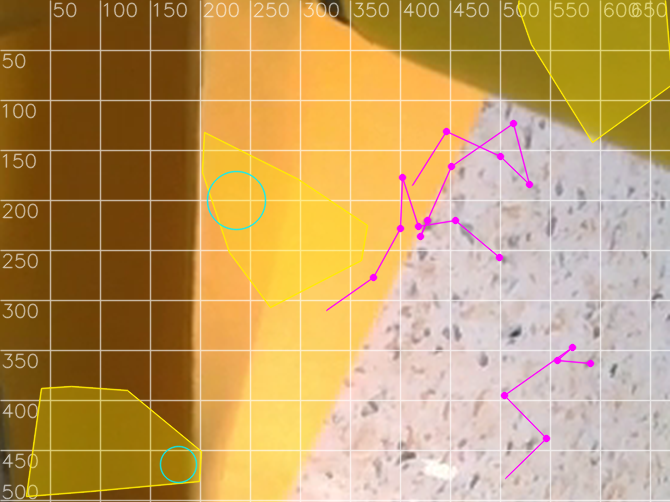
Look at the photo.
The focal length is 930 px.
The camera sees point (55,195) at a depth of 8 centimeters.
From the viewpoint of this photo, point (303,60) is 9 centimeters away.
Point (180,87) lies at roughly 8 centimeters from the camera.
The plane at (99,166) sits 8 centimeters from the camera.
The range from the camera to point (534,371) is 16 centimeters.
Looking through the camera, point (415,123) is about 12 centimeters away.
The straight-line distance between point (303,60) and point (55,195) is 3 centimeters.
